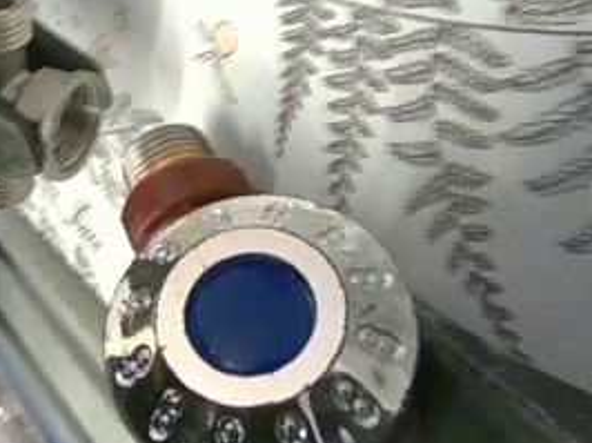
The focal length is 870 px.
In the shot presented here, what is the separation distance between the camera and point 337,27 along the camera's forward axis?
15.7 cm

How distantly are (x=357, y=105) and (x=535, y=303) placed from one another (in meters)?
0.047

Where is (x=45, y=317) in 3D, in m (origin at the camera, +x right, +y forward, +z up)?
(-0.089, 0.304, -0.034)

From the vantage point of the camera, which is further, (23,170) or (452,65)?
(23,170)

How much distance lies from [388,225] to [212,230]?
4.1 centimetres

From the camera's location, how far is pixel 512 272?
0.435 ft

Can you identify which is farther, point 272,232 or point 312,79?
point 312,79

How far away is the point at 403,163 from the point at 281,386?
51mm

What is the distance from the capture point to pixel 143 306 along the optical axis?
0.397 feet

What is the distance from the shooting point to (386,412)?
4.38 inches

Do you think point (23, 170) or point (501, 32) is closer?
point (501, 32)

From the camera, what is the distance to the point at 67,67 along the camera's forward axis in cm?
19.4

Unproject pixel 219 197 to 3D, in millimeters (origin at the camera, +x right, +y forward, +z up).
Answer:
(-14, 161, 5)

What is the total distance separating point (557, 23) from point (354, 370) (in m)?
0.054

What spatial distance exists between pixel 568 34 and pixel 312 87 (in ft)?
0.182

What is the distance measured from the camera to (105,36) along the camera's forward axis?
0.766 feet

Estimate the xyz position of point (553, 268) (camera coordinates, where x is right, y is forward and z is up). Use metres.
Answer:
(0.035, 0.127, -0.006)

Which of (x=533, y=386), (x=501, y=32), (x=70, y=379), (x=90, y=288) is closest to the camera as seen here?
(x=533, y=386)

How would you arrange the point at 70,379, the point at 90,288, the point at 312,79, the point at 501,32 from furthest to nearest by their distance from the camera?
1. the point at 70,379
2. the point at 90,288
3. the point at 312,79
4. the point at 501,32

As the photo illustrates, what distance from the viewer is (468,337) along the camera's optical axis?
125 mm

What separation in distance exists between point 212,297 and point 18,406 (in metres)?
0.243

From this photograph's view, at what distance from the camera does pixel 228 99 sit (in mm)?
188

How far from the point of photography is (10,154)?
0.598 feet
